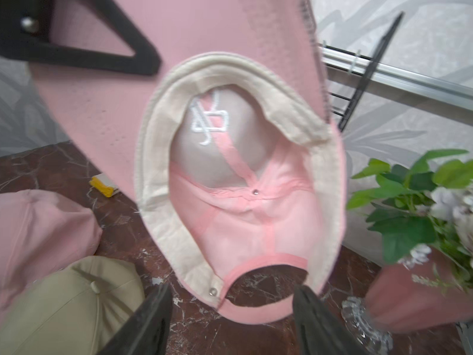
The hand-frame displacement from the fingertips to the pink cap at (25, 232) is 11.3 inches to the left, 3.8 inches down and 5.9 inches forward.
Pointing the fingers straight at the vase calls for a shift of 10.0 inches to the right and 8.0 inches down.
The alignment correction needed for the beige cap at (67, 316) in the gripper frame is 7.1 inches to the left and 5.3 inches down.
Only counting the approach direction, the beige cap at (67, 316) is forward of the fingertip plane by 2.7 inches.
